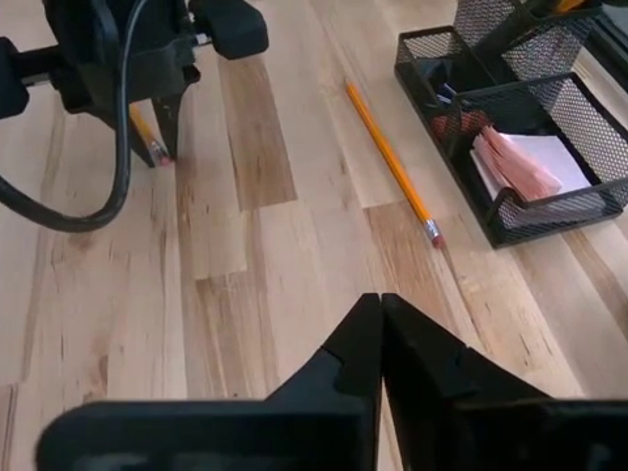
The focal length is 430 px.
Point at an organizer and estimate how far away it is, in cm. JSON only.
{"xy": [542, 106], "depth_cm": 33.9}
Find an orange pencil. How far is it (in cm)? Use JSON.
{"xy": [432, 229], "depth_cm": 29.6}
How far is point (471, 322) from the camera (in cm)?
26.3
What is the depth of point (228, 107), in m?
0.365
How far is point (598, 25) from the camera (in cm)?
41.4
